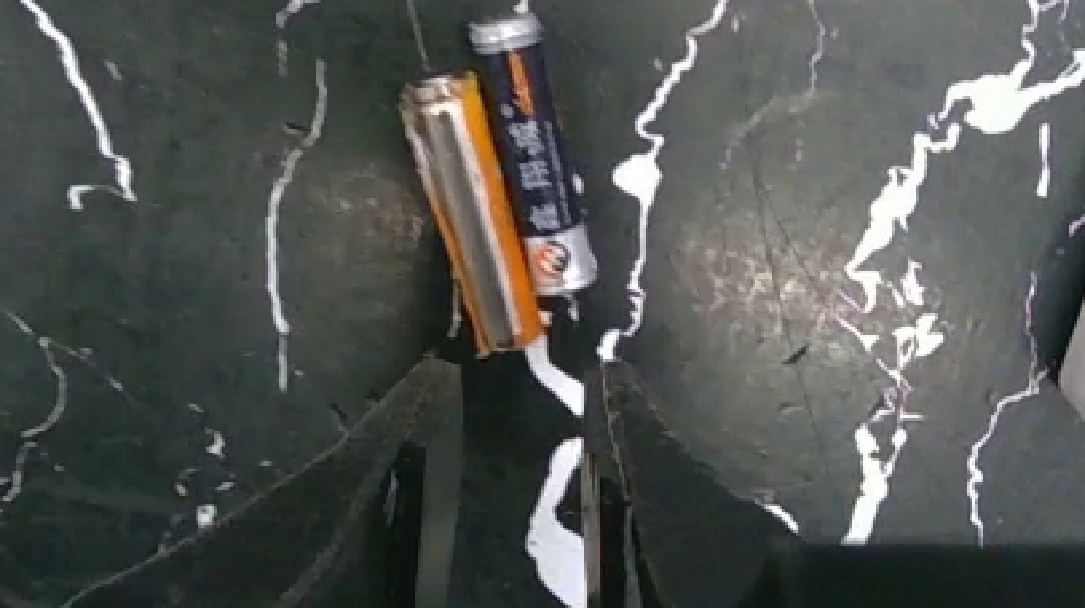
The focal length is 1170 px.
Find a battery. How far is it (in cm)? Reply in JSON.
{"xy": [504, 38], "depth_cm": 17.0}
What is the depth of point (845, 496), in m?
0.198
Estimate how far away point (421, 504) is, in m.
0.125
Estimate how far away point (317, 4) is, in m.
0.174
